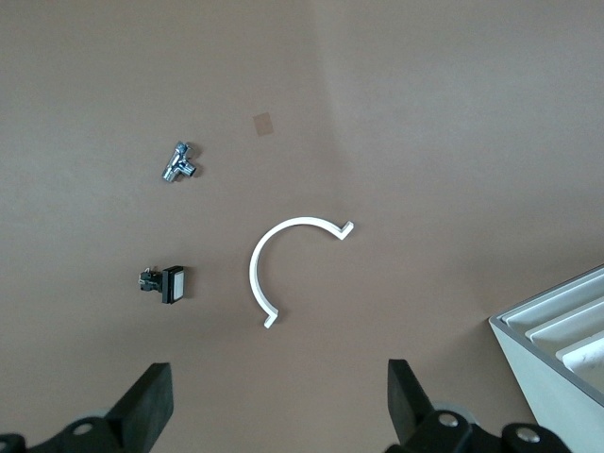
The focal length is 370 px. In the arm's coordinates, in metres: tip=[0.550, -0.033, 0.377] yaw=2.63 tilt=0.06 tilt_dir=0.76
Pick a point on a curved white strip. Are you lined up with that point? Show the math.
Curved white strip: pixel (341, 233)
Where the gripper would land: (302, 236)
Error right in the image ≈ 0.056 m
Error up in the image ≈ 0.006 m
Image right, in the arm's axes = (cos(yaw), sin(yaw)) = (cos(2.63), sin(2.63)) = (-0.872, 0.490)
Image up, in the arm's axes = (-sin(yaw), cos(yaw)) = (-0.490, -0.872)
Move = error right × image right + error up × image up = 0.056 × (-0.872, 0.490) + 0.006 × (-0.490, -0.872) = (-0.052, 0.022) m
Goal = tip + move = (0.550, -0.033) + (-0.052, 0.022) = (0.498, -0.011) m
Length of the move = √((-0.052)² + 0.022²) = 0.056 m
Lined up (within 0.02 m)? 0.056 ≥ 0.02, so no
